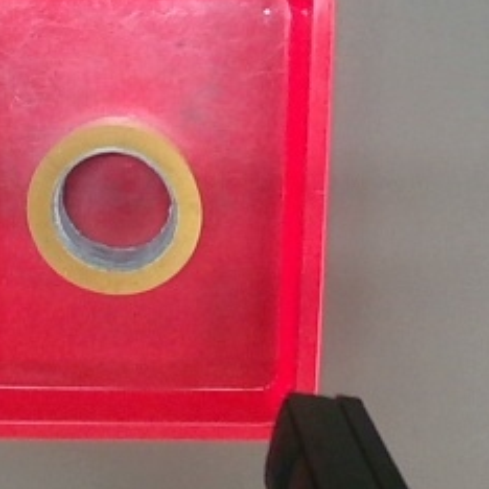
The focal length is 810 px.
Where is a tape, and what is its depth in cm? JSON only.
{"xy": [107, 270], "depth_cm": 51.9}
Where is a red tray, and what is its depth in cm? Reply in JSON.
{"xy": [126, 99], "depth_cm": 54.9}
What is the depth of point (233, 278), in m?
0.567
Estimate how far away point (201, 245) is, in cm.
56.4
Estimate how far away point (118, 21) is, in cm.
54.1
